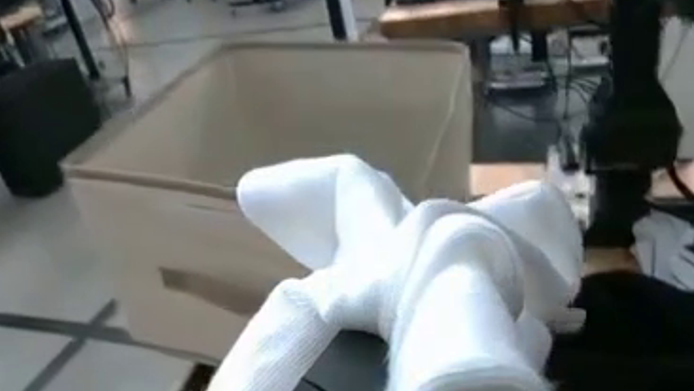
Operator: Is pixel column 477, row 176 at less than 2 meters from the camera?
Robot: yes
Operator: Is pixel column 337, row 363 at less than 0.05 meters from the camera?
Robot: no
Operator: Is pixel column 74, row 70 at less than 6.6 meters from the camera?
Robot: yes
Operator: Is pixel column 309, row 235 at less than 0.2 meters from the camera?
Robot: yes
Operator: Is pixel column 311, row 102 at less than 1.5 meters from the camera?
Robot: yes
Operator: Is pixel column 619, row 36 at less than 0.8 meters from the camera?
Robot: yes
